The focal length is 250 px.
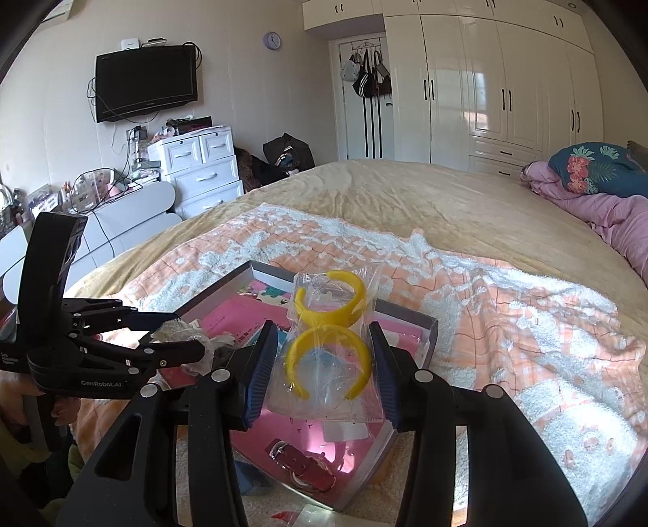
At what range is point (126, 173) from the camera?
1106mm

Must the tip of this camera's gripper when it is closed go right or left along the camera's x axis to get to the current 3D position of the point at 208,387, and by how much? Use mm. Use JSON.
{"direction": "left", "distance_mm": 39}

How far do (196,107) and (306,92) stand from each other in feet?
4.935

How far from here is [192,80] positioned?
1.225m

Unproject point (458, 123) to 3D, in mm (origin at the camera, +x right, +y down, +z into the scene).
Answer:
(1326, -1386, 1863)

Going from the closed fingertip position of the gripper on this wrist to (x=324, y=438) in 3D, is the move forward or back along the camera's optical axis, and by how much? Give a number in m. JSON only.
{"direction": "forward", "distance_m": 0.061}

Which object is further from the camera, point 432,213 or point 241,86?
point 241,86

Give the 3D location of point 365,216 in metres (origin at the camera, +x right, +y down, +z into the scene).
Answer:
(0.115, -0.133, 0.648)

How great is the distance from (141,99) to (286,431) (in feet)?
6.033

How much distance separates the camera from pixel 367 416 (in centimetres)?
9.6

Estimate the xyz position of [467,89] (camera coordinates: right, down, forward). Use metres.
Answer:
(1.382, -1.680, 1.614)

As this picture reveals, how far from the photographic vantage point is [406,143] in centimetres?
227.6

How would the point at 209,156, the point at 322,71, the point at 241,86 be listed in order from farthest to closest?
the point at 322,71, the point at 241,86, the point at 209,156

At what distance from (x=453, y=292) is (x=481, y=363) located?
11.6 centimetres

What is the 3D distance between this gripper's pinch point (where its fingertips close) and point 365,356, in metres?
0.035

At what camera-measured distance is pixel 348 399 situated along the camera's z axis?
96mm

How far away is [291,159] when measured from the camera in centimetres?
214.0

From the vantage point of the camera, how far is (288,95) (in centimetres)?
220.7

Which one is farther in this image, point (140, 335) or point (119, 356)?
point (140, 335)

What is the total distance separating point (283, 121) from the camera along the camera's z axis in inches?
90.00

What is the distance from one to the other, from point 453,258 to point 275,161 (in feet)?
6.868

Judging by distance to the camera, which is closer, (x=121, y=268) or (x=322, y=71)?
(x=121, y=268)

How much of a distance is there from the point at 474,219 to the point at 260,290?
0.615m

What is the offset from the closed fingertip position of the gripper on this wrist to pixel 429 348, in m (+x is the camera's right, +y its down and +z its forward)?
(0.115, 0.052, 0.113)

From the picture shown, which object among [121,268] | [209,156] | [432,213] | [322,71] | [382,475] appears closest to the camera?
[382,475]

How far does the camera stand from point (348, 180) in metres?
1.015

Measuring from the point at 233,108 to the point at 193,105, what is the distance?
1.359 feet
